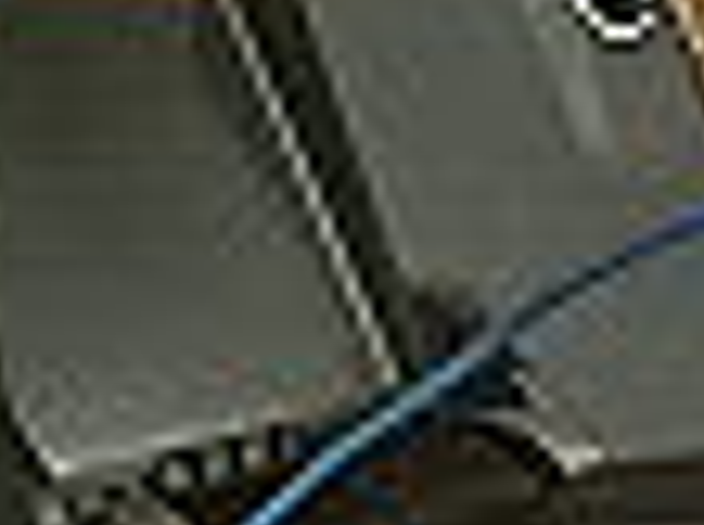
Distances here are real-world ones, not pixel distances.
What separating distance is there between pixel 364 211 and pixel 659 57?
7.95 inches

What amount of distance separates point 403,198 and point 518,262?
6.4 cm

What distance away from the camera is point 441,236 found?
55.6 cm

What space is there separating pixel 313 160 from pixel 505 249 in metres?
0.097

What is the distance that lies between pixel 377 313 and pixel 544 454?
0.157 m

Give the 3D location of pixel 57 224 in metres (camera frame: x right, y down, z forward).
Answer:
(-0.124, -0.016, 0.484)

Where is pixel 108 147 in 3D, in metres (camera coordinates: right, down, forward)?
(-0.108, -0.052, 0.512)

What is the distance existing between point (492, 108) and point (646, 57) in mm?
103

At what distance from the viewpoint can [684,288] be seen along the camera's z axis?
62.5 centimetres

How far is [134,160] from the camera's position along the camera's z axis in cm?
51.7

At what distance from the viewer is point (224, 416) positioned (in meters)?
0.497

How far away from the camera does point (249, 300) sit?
525 mm

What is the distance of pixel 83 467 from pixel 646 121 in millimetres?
351

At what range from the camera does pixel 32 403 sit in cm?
44.8

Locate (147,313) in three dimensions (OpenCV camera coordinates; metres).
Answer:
(-0.087, 0.022, 0.492)

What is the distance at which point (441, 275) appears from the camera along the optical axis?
549mm

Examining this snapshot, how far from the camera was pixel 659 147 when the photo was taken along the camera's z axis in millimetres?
644

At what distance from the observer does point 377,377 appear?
1.791ft
